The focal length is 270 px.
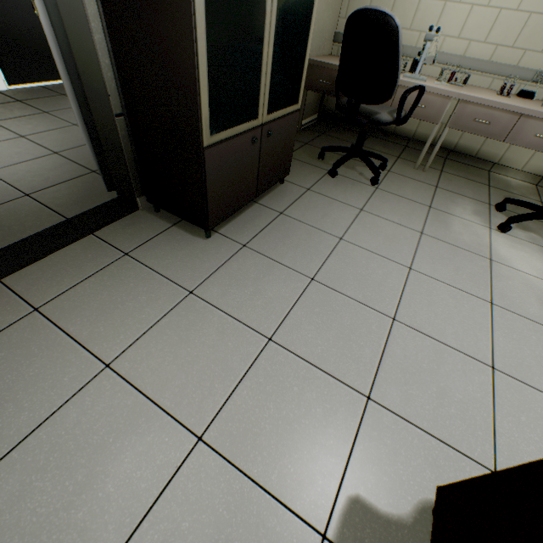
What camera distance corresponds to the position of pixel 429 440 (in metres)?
1.08

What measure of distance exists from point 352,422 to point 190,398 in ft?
2.17

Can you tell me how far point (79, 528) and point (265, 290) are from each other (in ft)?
3.66

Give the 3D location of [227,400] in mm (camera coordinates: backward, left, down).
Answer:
(-1100, 177, 524)

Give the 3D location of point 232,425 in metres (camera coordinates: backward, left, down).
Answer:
(-1.04, 0.15, 0.59)

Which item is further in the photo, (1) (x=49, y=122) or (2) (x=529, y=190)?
(2) (x=529, y=190)

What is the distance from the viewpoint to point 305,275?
166cm

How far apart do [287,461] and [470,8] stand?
4121 millimetres

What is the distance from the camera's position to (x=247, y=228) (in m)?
1.93

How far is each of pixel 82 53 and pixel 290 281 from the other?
1583mm

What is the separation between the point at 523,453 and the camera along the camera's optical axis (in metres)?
1.09

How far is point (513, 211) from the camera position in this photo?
2.60 meters

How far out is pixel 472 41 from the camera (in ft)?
9.10

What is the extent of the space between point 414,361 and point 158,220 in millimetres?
1768

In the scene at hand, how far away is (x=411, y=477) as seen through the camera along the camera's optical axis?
99 cm

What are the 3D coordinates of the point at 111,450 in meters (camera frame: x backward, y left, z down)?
(-0.94, 0.56, 0.62)

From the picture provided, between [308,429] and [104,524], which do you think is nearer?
[104,524]

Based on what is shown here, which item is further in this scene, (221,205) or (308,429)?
(221,205)

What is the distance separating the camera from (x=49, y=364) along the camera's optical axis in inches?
44.1

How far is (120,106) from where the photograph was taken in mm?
1509

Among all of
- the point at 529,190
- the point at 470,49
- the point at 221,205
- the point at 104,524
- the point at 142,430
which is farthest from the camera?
the point at 529,190

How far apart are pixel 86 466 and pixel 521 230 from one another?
330cm

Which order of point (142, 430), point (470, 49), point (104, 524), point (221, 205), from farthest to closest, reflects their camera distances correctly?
point (470, 49), point (221, 205), point (142, 430), point (104, 524)
